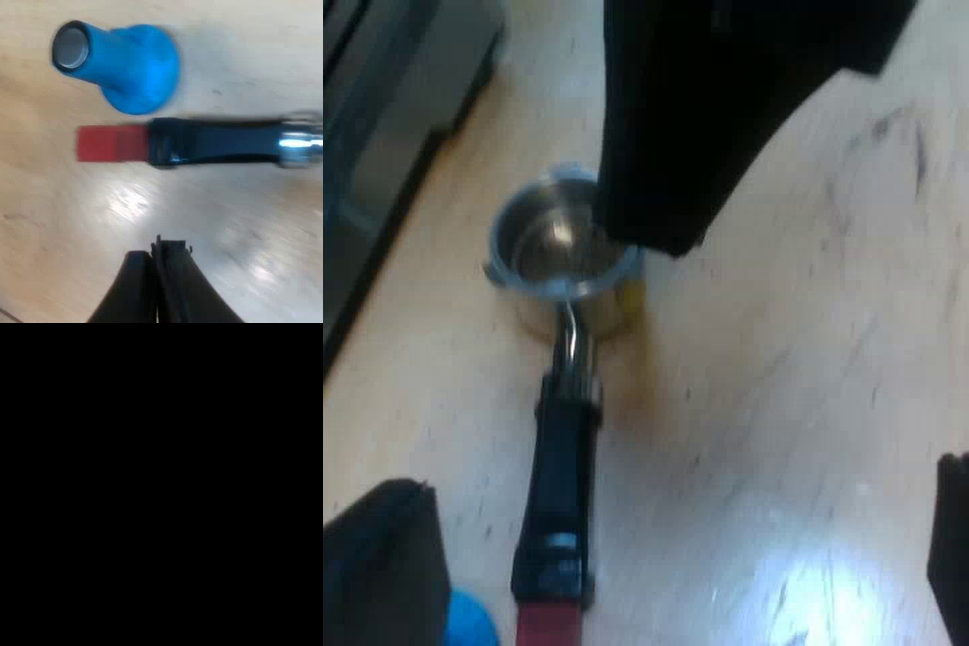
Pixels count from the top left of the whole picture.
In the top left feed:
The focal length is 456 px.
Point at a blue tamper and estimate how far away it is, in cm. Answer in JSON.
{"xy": [123, 67], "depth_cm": 24.3}
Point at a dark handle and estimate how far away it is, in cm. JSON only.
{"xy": [216, 141], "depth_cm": 23.7}
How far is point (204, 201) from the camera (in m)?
0.26
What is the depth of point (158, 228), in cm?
27.3
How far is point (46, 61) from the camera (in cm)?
31.0
